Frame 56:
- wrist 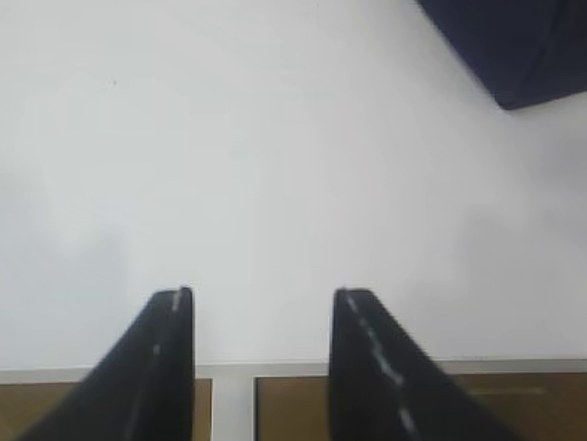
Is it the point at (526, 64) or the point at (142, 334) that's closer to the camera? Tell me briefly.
The point at (142, 334) is closer to the camera.
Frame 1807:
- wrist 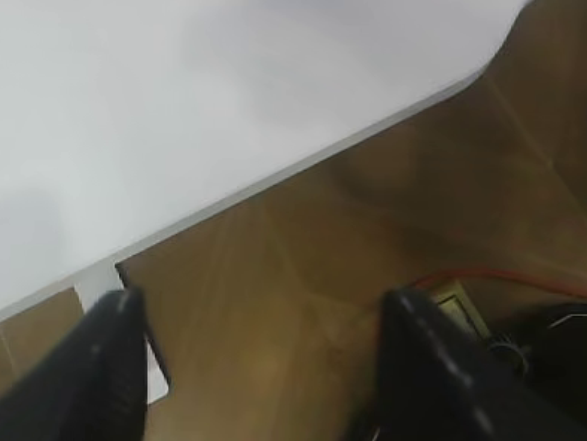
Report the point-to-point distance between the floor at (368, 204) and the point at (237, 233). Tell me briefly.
It comes to 199 mm.
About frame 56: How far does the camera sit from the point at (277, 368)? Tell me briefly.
About 350 mm from the camera.
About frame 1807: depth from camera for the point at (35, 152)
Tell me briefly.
Around 318 mm.
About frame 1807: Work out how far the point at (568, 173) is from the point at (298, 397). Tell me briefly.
Somewhere around 513 mm.
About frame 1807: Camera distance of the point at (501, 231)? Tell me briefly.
It's about 1092 mm away.
